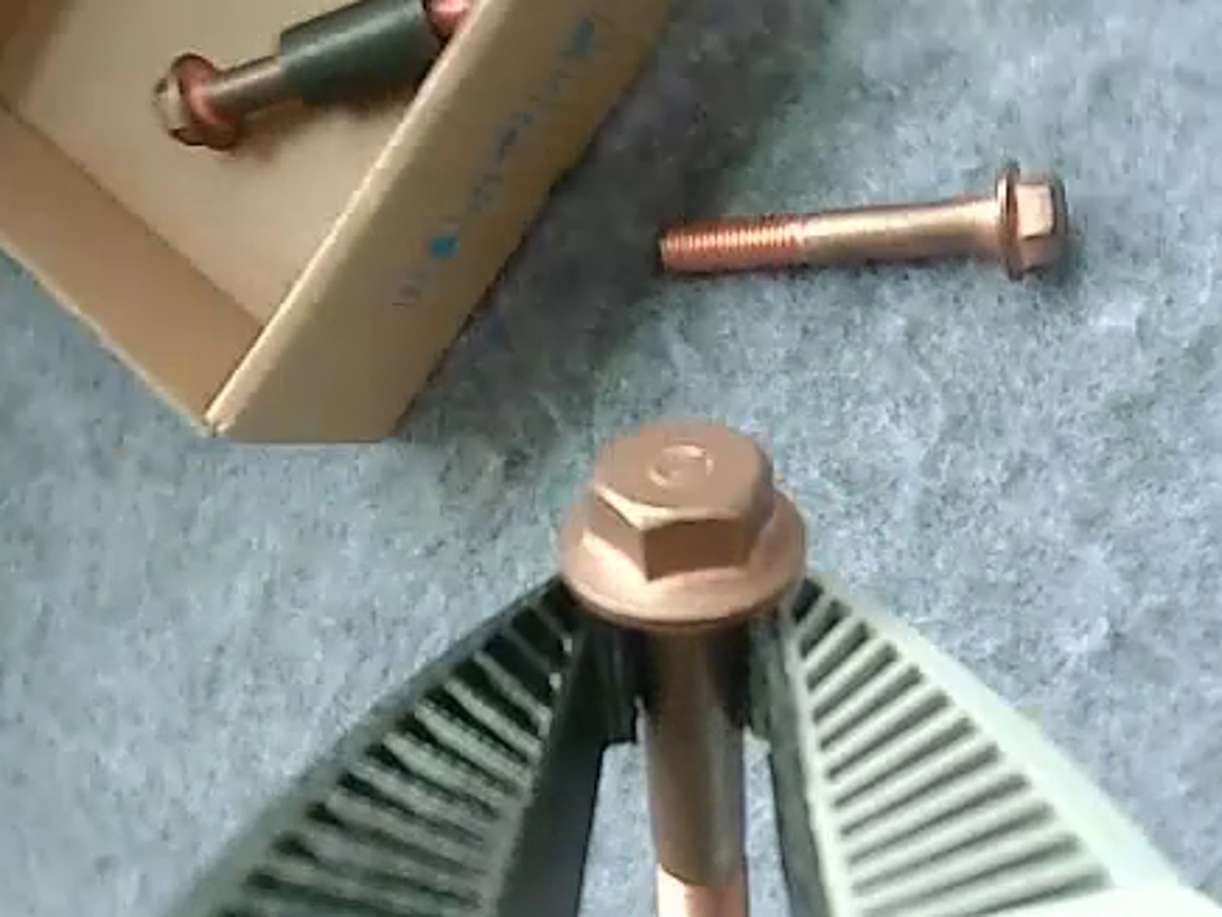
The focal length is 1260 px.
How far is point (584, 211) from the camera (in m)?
0.25
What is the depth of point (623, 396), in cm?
24.7
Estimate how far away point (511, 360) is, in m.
0.26
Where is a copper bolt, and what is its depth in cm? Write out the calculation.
Pixel: (1018, 225)
Edge pixels: (721, 221), (1066, 221)
Size in the image = 1066 - 721 = 345 px
Actual size: about 6.3 cm
Distance from the camera = focal length * actual size / size in the image = 1260 * 6.3 / 345 = 23.0 cm
